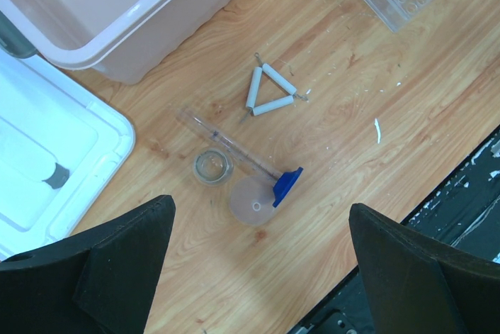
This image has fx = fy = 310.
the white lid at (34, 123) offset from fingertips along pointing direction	197 millimeters
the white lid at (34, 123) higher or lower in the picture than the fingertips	Higher
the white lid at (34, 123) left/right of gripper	Left
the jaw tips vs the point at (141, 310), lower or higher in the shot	Higher
